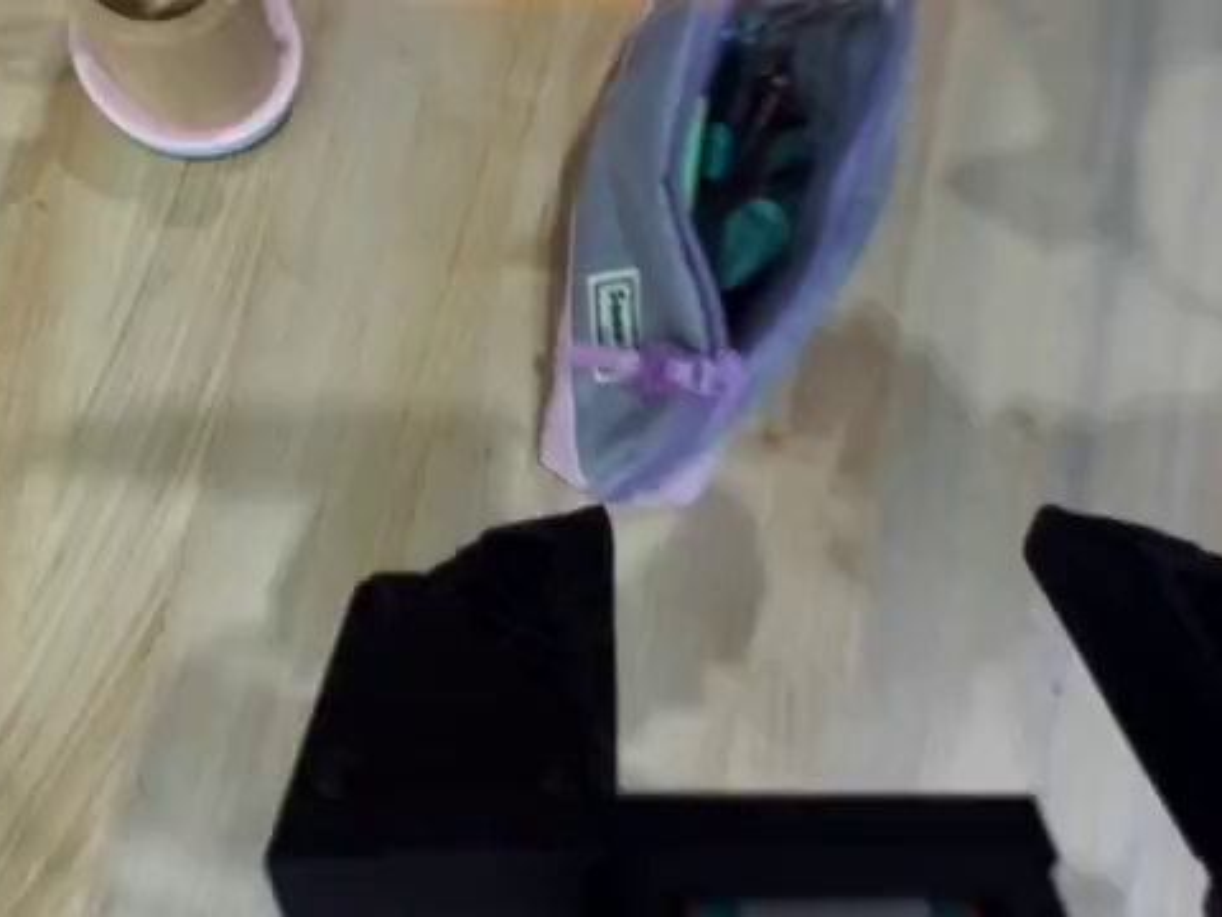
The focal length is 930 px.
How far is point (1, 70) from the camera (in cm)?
34.3
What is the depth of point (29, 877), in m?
0.324
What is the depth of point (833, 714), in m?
0.402
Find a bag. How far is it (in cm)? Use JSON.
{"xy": [645, 332], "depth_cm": 32.7}
